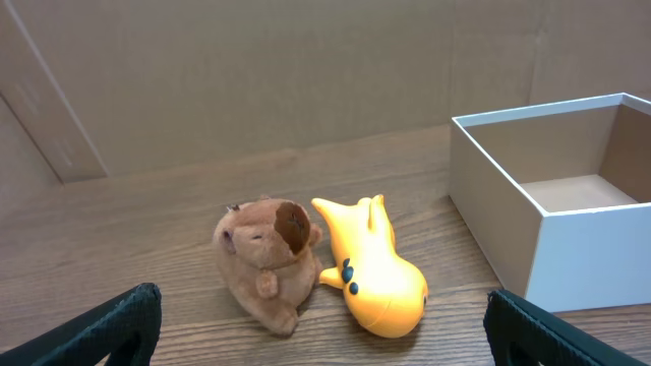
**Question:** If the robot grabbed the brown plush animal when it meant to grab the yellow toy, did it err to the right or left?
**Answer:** Left

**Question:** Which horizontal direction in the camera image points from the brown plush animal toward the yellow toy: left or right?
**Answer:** Right

